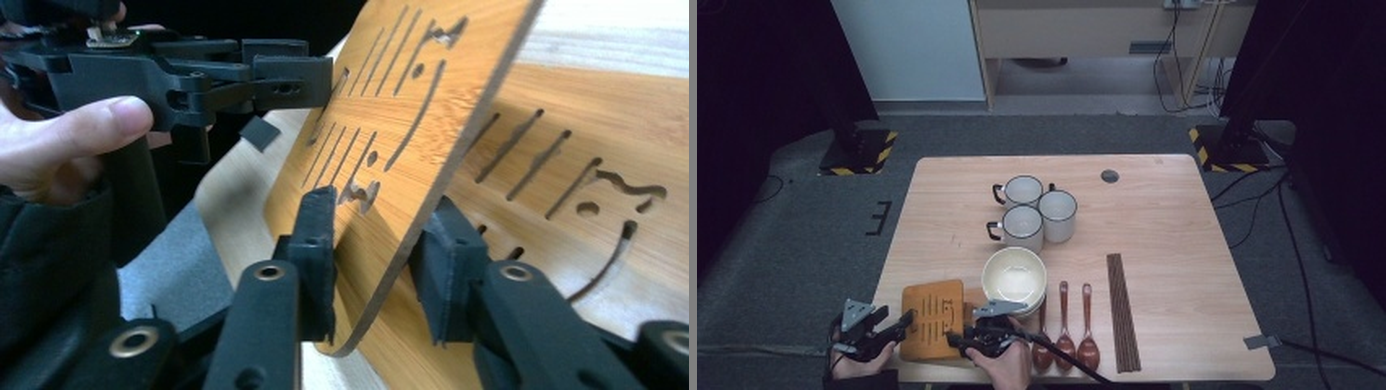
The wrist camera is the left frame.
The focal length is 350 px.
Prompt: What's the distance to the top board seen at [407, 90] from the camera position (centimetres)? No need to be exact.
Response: 9 cm

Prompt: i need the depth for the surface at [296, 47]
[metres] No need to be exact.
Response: 0.21 m

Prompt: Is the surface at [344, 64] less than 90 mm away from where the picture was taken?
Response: No

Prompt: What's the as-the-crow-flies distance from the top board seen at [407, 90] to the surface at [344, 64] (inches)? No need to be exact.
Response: 4 in

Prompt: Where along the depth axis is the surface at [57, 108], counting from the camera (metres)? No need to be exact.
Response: 0.15 m

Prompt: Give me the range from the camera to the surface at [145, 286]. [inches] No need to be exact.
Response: 54 in

